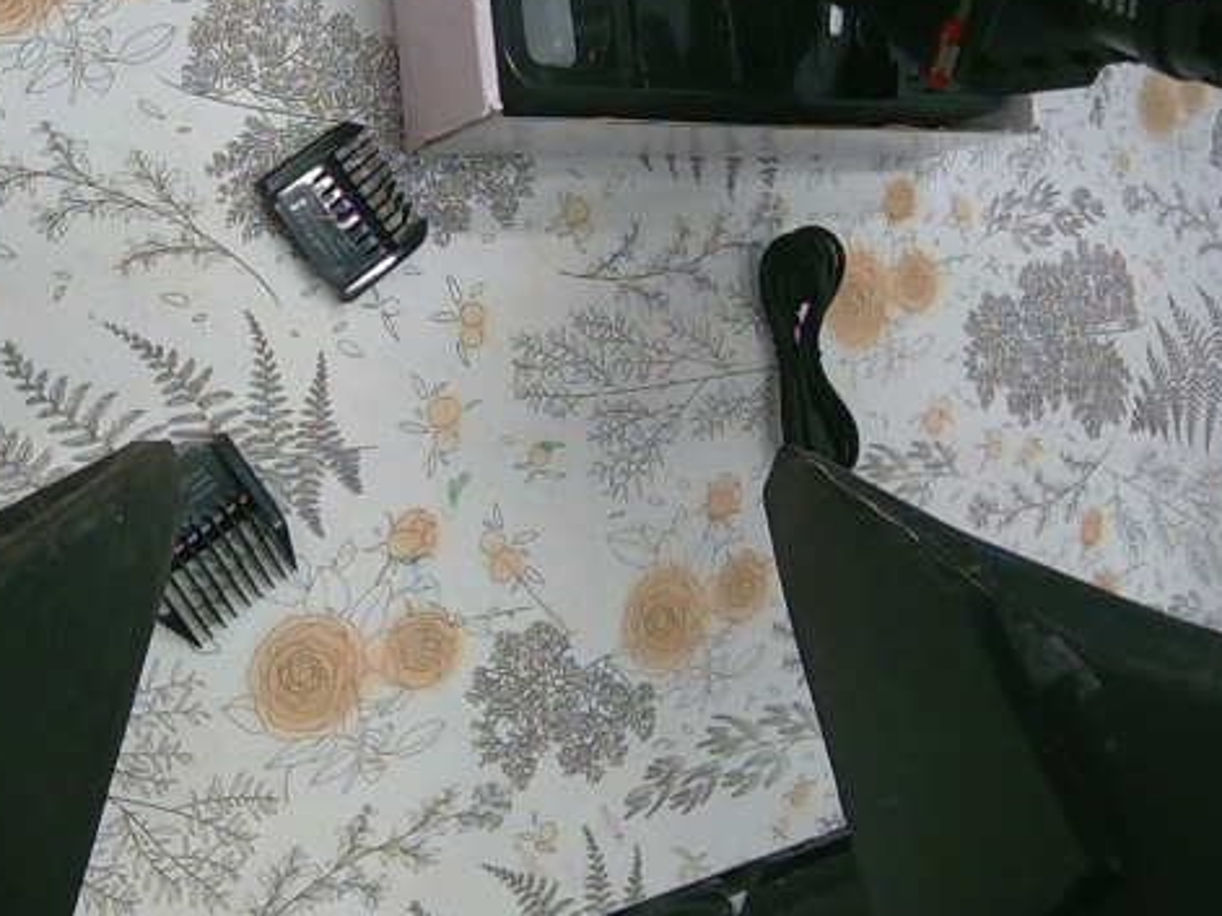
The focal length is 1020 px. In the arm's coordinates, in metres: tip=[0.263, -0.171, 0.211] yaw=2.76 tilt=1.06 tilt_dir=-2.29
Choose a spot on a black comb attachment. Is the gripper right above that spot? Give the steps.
Black comb attachment: pixel (333, 195)
Where the gripper would land: (163, 450)
Error right in the image ≈ 0.049 m
Error up in the image ≈ 0.083 m
Image right, in the arm's axes = (cos(yaw), sin(yaw)) = (cos(2.76), sin(2.76)) = (-0.928, 0.372)
Image up, in the arm's axes = (-sin(yaw), cos(yaw)) = (-0.372, -0.928)
Move = error right × image right + error up × image up = 0.049 × (-0.928, 0.372) + 0.083 × (-0.372, -0.928) = (-0.076, -0.059) m
Goal = tip + move = (0.263, -0.171) + (-0.076, -0.059) = (0.187, -0.230) m
Distance to move = √((-0.076)² + (-0.059)²) = 0.096 m
Lined up (within 0.02 m)? 0.096 ≥ 0.02, so no
